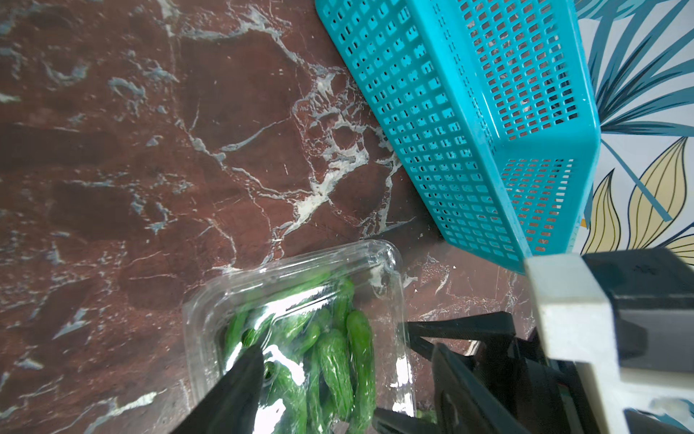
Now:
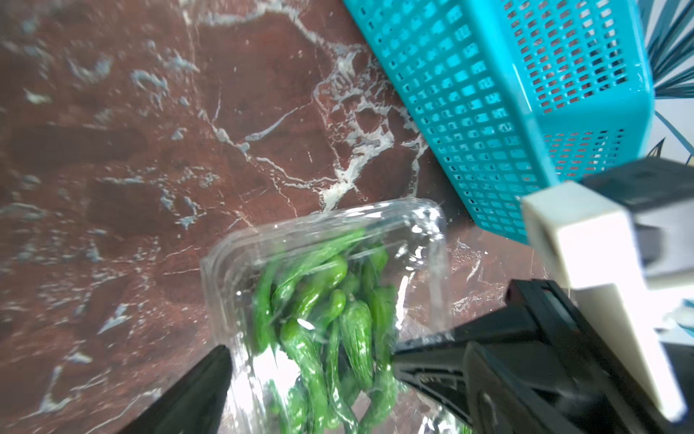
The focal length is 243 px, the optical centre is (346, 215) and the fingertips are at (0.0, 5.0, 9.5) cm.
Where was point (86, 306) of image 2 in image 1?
[41, 310]
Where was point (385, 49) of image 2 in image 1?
[362, 73]
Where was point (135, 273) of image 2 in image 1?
[98, 277]
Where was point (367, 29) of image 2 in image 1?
[346, 53]
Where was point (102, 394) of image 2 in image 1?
[52, 402]
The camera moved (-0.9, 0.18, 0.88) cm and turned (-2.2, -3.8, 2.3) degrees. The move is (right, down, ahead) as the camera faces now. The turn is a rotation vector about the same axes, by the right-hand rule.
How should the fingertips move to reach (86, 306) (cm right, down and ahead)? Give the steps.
Match in image 1: (41, 310)
Lens distortion: small
Without the rotation = (41, 310) rotated by (2.2, 3.8, -2.3) degrees = (87, 304)
Disparity in y = 304 − 306 = -2 px, too small to triangulate
Estimated depth ≈ 12.9 cm
Right of the camera ≈ -13.8 cm
Down from the camera ≈ 4.5 cm
From the fingertips = (right, down, depth) − fingertips = (-13.8, 4.5, 12.9) − (0.0, 5.0, 9.5) = (-13.8, -0.5, 3.4) cm
Between the fingers? no
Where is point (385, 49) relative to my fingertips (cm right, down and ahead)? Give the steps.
Match in image 1: (362, 73)
Lens distortion: small
Without the rotation = (362, 73) rotated by (2.2, 3.8, -2.3) degrees = (373, 58)
Disparity in x = 373 − 385 = -12 px
Pixels from centre = 373 − 346 = 27 px
Depth = (focal length × move right − pixels from centre × move ahead) / disparity = (243 × (-0.9) − 27 × 0.88) / (-12) = (-218.7 − 23.76) / (-12) = -242.46 / (-12) = 20.2 cm
Right of the camera ≈ 3.2 cm
Down from the camera ≈ -13.0 cm
From the fingertips = (right, down, depth) − fingertips = (3.2, -13.0, 20.2) − (0.0, 5.0, 9.5) = (3.2, -18.0, 10.7) cm
Between the fingers? no
